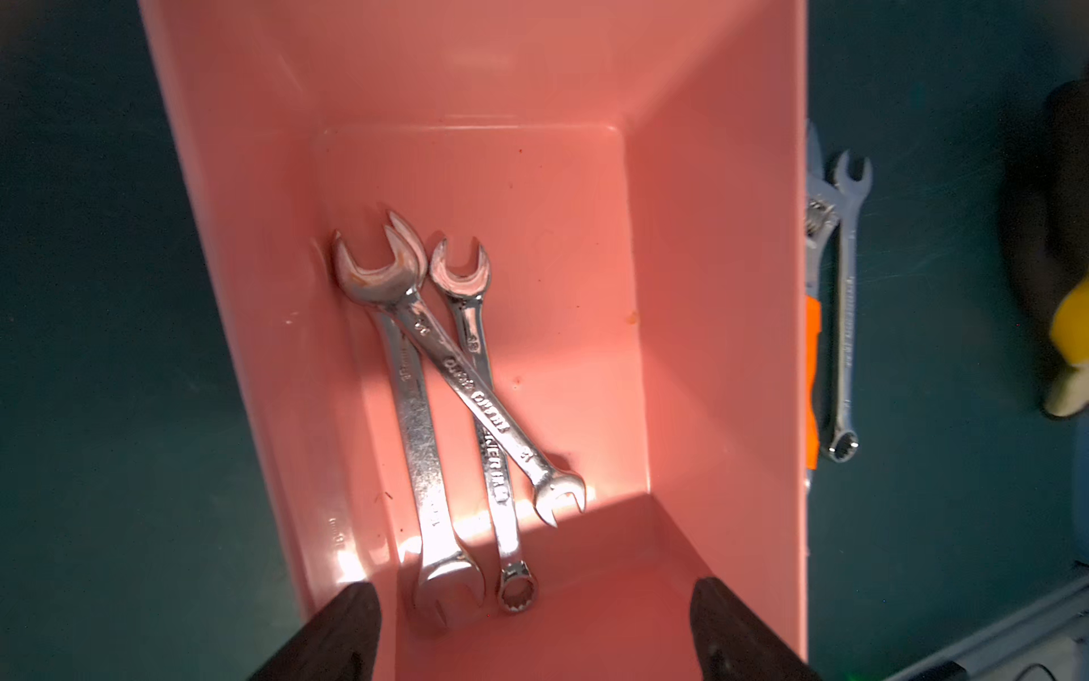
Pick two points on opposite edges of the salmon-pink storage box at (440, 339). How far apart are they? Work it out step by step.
Actual span ~ 15.9 cm
Endpoints: (228, 339), (802, 339)
Span in the image = 802 - 228 = 574 px
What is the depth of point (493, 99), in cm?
14.6
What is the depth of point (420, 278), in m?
0.160
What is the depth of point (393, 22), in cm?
10.2
